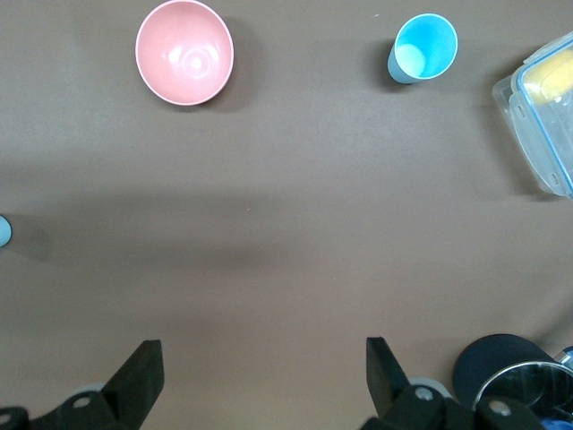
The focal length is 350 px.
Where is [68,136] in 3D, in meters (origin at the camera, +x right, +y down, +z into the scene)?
(-0.348, -0.126, 0.543)

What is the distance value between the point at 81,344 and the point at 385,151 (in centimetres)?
61.5

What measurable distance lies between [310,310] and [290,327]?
45 millimetres

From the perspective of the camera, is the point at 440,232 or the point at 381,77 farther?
the point at 440,232

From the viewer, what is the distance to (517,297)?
1.818 ft

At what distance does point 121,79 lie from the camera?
0.52 meters

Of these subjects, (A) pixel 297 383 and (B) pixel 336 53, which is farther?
(A) pixel 297 383

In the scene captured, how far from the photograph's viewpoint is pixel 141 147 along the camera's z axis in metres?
0.54

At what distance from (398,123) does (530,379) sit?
17.39 inches

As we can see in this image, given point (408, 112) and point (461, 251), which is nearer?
point (408, 112)

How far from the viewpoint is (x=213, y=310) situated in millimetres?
584

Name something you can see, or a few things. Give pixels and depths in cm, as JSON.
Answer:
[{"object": "single blue cup", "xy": [423, 47], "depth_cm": 48.0}]

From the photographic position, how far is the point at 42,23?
51.4 cm

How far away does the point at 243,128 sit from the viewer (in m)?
0.53

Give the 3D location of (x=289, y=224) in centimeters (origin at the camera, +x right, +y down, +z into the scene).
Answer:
(0.2, 1.3, 55.0)

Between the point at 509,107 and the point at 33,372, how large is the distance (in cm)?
89.1

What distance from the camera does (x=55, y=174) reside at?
55.5cm

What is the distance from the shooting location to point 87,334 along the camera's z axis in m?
0.60
